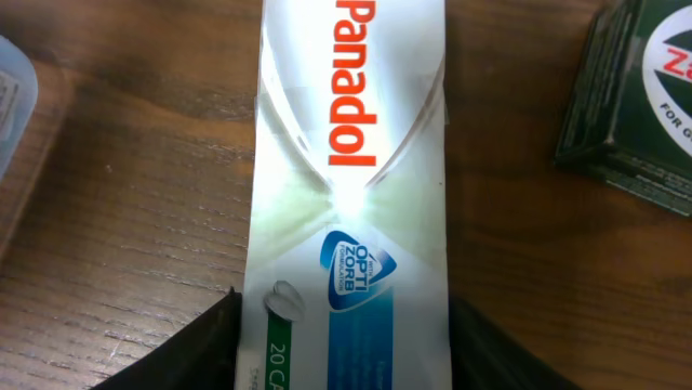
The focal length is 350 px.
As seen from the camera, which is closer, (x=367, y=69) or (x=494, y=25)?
(x=367, y=69)

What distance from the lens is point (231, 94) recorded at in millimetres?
117

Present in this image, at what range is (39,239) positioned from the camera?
105mm

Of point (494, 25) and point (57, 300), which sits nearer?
point (57, 300)

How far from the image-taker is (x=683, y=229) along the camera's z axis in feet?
0.389

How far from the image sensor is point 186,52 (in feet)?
0.389

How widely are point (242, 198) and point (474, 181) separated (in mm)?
76

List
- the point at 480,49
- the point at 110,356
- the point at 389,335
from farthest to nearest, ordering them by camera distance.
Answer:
the point at 480,49 → the point at 110,356 → the point at 389,335

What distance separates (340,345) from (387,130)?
51 millimetres

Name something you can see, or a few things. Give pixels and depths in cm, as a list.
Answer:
- white Panadol cardboard box (351, 163): 8.5 cm

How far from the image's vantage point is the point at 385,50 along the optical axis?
9.1cm

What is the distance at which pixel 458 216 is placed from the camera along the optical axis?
0.115m

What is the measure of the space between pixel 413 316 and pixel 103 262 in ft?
0.304

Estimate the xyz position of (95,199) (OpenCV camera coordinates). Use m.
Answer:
(-0.077, 0.002, 0.108)

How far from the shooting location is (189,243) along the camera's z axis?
0.354ft

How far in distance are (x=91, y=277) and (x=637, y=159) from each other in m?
0.162

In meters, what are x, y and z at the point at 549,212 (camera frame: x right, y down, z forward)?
(0.069, 0.006, 0.117)

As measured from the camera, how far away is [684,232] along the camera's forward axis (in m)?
0.118
